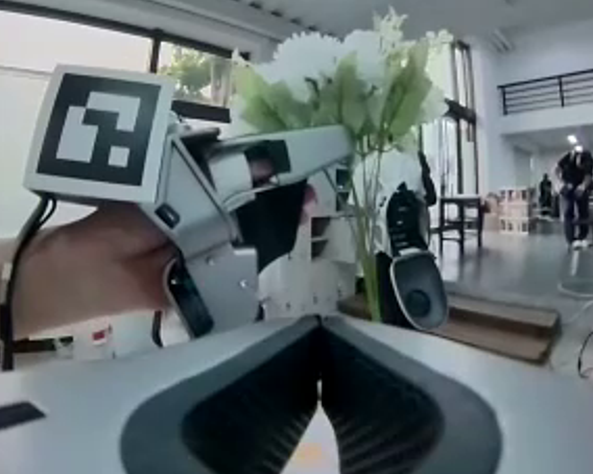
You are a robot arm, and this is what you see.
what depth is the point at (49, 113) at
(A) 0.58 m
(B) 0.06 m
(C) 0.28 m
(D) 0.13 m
(D)
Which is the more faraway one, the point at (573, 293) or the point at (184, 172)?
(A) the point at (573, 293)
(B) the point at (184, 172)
(A)
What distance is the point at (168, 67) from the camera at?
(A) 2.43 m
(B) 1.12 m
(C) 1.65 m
(A)
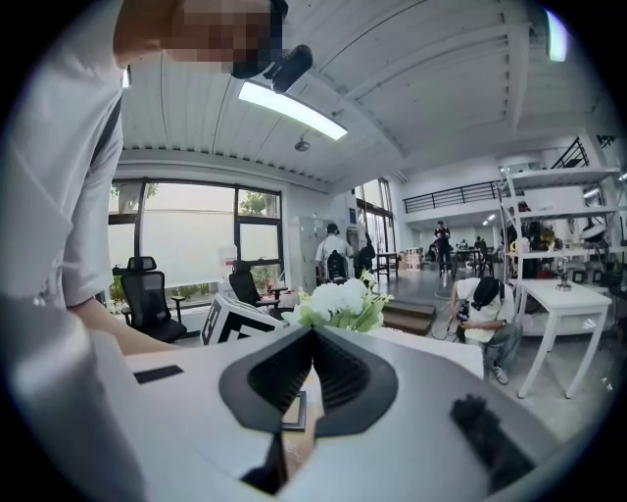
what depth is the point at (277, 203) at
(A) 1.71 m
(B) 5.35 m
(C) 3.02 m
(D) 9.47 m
(C)
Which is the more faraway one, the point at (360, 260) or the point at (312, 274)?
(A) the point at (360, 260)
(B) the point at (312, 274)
(A)
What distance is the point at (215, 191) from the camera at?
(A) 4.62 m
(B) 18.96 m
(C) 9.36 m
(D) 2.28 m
(D)
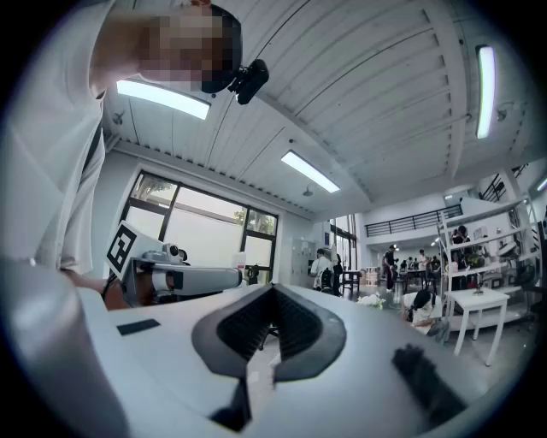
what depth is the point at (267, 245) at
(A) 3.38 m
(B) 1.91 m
(A)
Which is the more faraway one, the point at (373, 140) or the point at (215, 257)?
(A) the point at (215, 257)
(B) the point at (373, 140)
(A)
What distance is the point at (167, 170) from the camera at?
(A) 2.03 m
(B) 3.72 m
(A)
